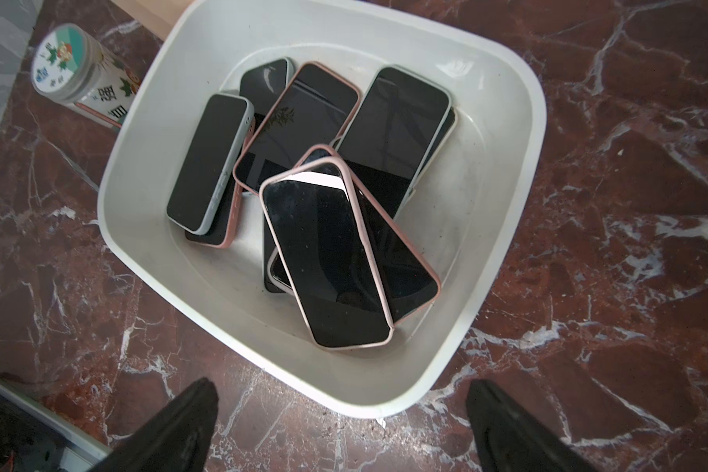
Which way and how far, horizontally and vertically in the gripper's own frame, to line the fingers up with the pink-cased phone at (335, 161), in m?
left by 0.006 meters and up by 0.049 meters
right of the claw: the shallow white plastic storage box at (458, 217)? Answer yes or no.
yes
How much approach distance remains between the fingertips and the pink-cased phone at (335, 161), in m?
about 0.130 meters
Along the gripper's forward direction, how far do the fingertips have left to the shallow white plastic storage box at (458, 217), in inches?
about 6.9 inches
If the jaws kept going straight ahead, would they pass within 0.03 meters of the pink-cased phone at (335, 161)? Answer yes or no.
no
